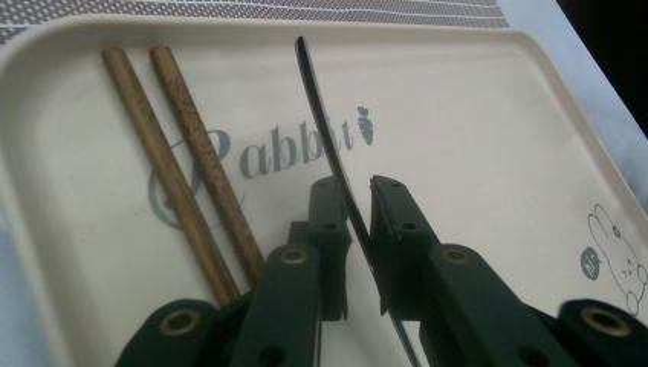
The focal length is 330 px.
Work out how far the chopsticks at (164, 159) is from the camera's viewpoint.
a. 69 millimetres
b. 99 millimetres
b
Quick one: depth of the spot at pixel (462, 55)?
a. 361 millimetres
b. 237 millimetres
b
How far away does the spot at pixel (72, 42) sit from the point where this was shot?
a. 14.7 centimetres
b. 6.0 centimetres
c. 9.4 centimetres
c
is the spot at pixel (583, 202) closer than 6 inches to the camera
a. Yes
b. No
b
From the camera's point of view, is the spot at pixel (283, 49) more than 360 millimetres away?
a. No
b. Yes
a
